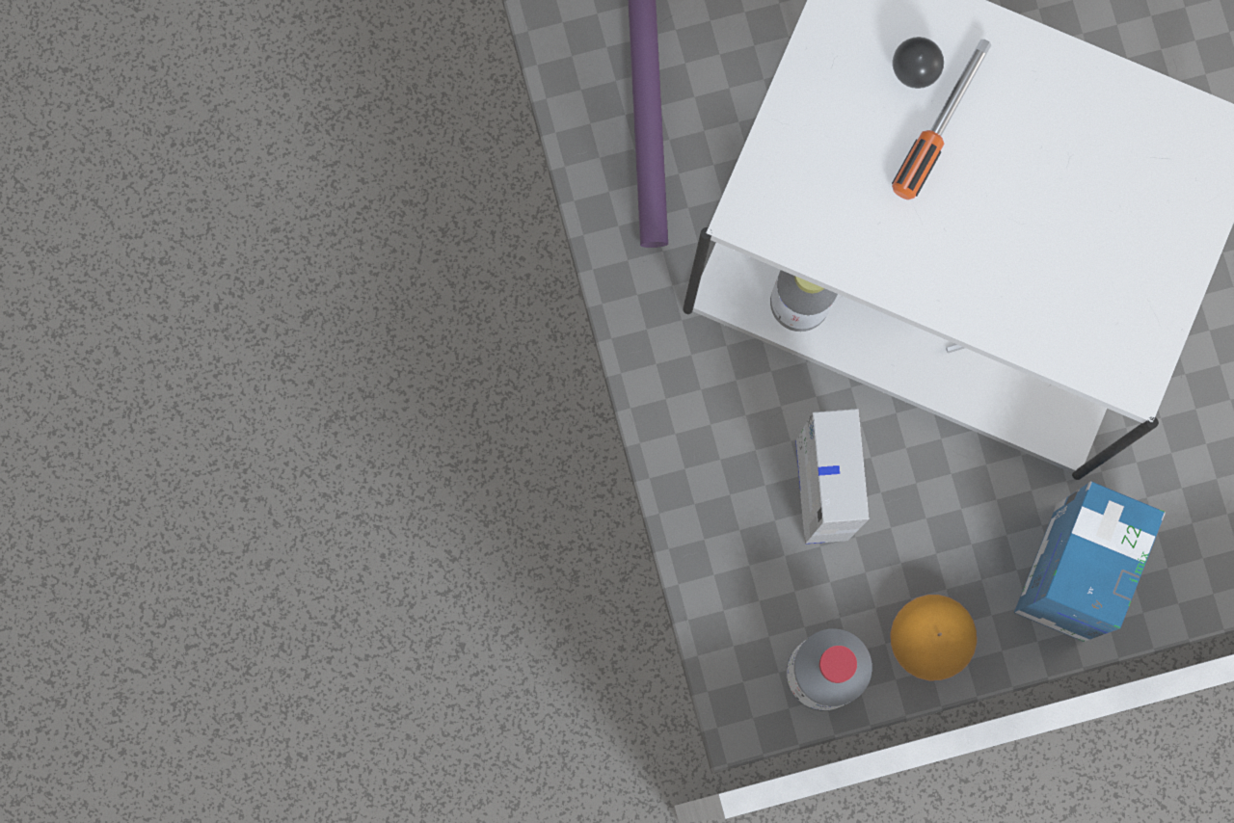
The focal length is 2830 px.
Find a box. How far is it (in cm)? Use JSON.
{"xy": [832, 476], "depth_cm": 230.2}
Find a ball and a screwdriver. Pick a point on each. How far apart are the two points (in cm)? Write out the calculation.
Ball: pixel (918, 63), depth ≈ 216.2 cm
Screwdriver: pixel (932, 138), depth ≈ 217.2 cm
Offset in the image plane ≈ 5.8 cm
Depth offset = 217.2 - 216.2 = 1.0 cm
Total distance = √(offset in the image plane² + depth offset²) = √(5.8² + 1.0²) = 5.9 cm
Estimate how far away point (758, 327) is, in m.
2.477
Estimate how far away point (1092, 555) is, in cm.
230.4
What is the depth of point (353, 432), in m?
3.197
